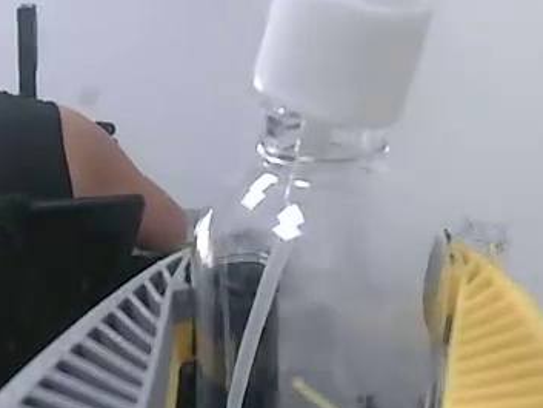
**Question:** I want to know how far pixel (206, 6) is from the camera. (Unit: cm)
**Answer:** 179.8 cm.

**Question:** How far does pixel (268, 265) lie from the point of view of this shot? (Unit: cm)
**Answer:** 11.4 cm.

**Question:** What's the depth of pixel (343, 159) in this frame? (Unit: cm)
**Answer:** 11.2 cm.

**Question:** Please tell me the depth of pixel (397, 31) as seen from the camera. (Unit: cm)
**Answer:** 10.0 cm.

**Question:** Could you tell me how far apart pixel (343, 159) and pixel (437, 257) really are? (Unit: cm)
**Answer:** 2.4 cm.

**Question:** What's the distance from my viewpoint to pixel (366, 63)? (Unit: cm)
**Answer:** 10.2 cm.

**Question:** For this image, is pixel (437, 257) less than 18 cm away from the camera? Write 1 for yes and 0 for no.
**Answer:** 1

